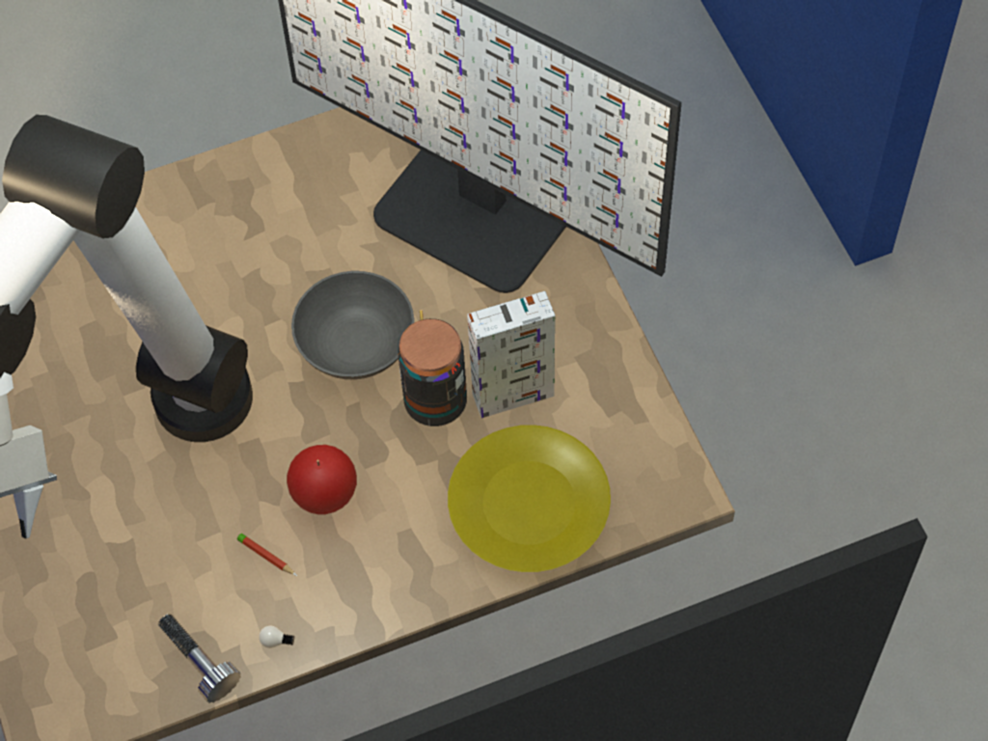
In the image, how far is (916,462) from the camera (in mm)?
3344

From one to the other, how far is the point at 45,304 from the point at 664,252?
0.771 meters

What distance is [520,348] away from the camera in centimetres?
229.6

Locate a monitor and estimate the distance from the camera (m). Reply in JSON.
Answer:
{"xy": [494, 131], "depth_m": 2.363}

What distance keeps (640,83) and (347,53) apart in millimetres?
448

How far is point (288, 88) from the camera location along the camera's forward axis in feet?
12.309

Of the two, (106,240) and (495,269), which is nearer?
(106,240)

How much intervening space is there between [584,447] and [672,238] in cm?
126.3

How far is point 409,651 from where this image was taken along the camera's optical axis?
3200mm

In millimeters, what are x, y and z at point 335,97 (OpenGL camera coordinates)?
(-199, 341, -2523)

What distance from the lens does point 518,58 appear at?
221.2 centimetres

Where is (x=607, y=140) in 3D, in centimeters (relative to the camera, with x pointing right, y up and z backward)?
(12.6, 25.5, -223.8)

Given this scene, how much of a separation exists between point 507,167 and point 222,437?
469 millimetres

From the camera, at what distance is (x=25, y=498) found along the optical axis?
2020 millimetres

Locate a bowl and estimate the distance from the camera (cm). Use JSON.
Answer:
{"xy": [351, 324], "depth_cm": 247.4}

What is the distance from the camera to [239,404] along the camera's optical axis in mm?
2387

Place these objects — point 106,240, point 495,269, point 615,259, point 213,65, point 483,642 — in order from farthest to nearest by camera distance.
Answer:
point 213,65 > point 615,259 > point 483,642 > point 495,269 > point 106,240

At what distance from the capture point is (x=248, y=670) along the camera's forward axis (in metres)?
2.260

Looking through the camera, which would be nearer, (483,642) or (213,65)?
(483,642)
